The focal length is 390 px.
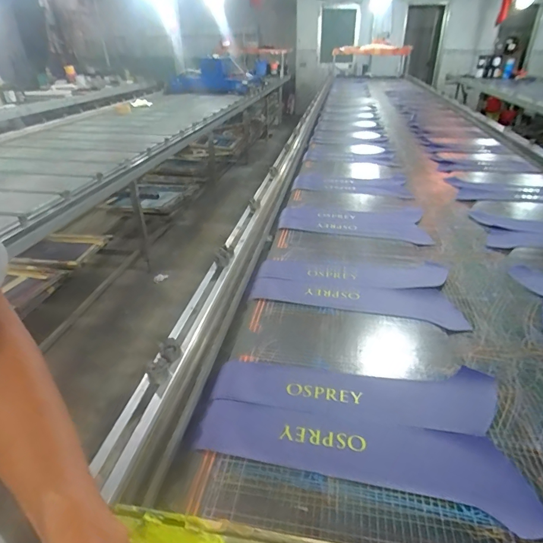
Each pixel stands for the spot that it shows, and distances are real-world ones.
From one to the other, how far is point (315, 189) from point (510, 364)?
3.147 ft

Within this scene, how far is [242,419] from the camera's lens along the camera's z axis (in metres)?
0.62

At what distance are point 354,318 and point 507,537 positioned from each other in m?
0.43

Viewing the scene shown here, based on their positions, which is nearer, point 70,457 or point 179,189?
point 70,457

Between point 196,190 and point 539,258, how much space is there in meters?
2.24

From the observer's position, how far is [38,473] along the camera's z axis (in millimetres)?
322

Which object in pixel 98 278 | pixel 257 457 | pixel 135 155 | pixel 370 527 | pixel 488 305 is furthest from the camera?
pixel 98 278

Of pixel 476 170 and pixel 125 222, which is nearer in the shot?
pixel 476 170

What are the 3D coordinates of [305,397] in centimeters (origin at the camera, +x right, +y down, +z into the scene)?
(5.7, 21.0, 65.0)

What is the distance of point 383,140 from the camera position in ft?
7.07

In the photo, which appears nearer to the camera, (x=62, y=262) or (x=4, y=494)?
(x=4, y=494)

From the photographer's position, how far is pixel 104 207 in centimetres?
262.4

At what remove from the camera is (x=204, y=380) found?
0.69 meters

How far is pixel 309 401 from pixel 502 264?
67.2 centimetres

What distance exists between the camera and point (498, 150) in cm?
178.4

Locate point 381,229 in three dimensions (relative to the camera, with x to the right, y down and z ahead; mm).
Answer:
(329, -126, 1165)

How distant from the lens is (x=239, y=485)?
1.718 feet

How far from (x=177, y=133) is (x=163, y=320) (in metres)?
1.02

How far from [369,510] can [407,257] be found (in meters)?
0.69

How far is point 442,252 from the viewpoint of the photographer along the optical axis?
105.4cm

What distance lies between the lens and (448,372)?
683 mm

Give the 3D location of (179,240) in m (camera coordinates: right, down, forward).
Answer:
(-0.648, -0.215, 2.727)

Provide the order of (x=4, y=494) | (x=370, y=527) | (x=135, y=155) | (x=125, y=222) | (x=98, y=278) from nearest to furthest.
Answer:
(x=370, y=527), (x=4, y=494), (x=135, y=155), (x=98, y=278), (x=125, y=222)
